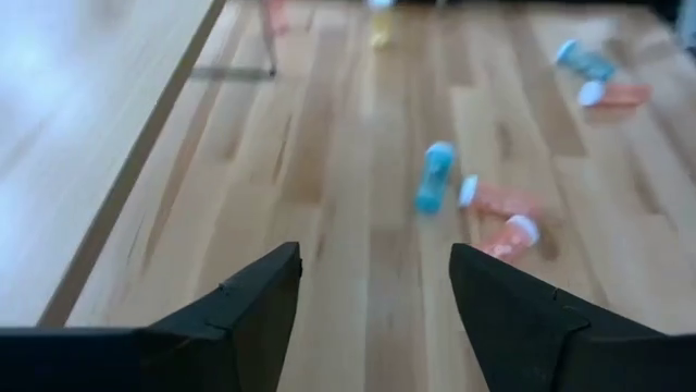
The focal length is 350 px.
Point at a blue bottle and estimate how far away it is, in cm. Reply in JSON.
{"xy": [440, 151], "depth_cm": 32.5}
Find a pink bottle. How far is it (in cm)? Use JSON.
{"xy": [506, 245], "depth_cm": 29.5}
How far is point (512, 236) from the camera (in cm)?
29.1
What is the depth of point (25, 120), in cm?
17.3
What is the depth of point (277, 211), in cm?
31.7
